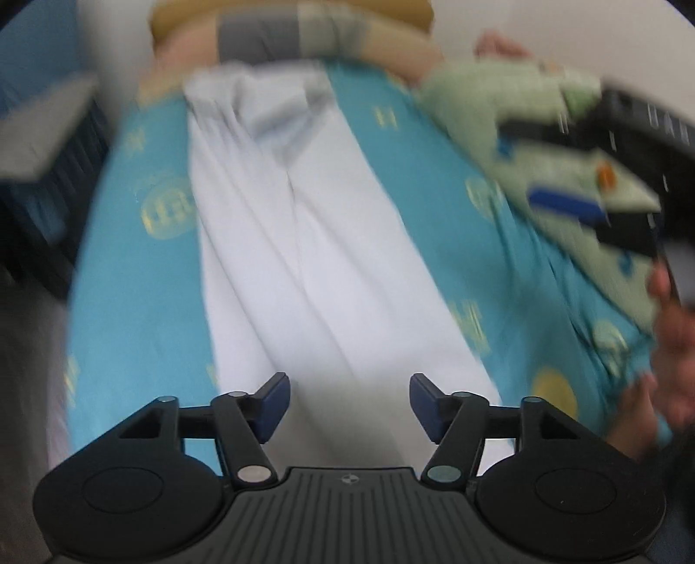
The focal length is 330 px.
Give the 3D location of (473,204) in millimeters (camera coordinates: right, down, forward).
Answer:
(159, -127, 385)

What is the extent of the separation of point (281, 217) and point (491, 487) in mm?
288

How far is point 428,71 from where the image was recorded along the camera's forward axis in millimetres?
550

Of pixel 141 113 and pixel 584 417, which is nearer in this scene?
pixel 584 417

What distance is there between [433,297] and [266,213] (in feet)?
0.58

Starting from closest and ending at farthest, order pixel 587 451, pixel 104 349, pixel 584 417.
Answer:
pixel 587 451, pixel 104 349, pixel 584 417

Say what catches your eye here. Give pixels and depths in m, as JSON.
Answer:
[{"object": "white garment", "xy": [304, 260], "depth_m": 0.277}]

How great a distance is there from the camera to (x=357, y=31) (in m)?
0.49

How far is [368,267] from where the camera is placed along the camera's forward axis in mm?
280

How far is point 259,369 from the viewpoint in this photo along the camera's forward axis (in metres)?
0.24

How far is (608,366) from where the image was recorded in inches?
12.07

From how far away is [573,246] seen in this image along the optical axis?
358 mm

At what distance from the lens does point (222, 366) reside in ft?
0.78

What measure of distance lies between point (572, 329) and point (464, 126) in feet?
1.04

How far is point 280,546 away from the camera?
0.04m

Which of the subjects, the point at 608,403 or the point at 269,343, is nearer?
the point at 269,343

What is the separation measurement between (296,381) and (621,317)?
0.44 meters

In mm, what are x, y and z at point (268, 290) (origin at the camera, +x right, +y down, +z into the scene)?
(-68, -10, 260)
